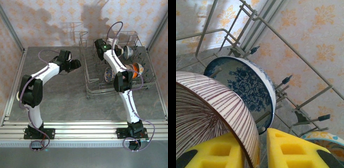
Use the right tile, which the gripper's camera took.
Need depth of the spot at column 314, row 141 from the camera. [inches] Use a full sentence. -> In camera coordinates, the spot at column 314, row 141 has a depth of 8.3in.
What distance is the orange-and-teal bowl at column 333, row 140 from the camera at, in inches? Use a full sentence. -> In camera coordinates, the orange-and-teal bowl at column 333, row 140 has a depth of 7.6in.
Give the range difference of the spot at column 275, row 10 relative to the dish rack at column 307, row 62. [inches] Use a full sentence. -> The extra depth of the spot at column 275, row 10 over the dish rack at column 307, row 62 is 5.8in.
